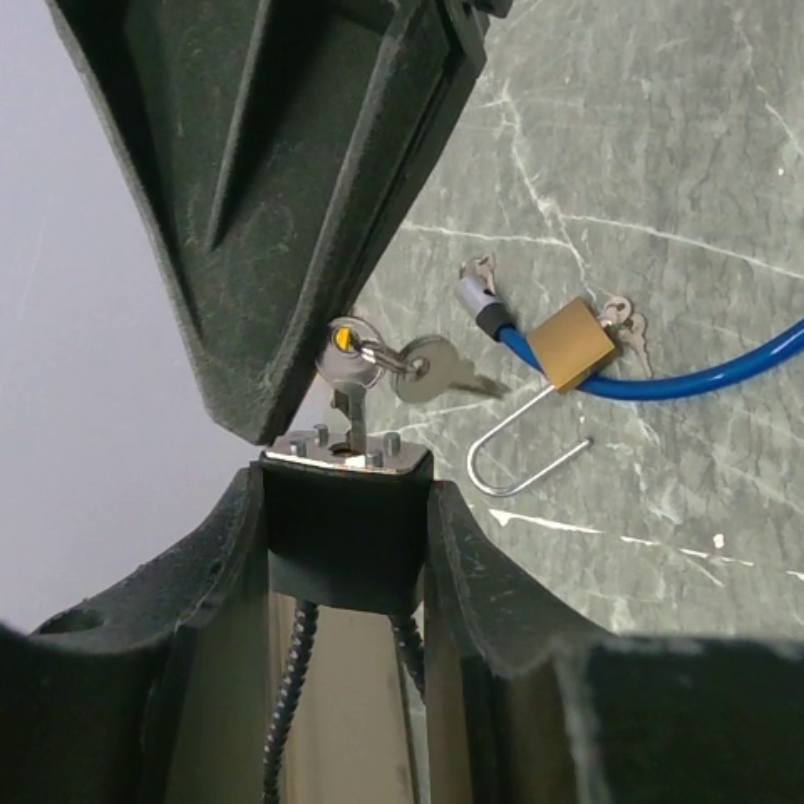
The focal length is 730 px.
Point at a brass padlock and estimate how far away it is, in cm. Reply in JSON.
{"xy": [573, 347], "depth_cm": 46.2}
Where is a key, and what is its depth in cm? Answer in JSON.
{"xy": [426, 381], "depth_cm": 14.4}
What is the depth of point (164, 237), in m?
0.128
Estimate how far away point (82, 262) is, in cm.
62.1
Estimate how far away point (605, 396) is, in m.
0.447
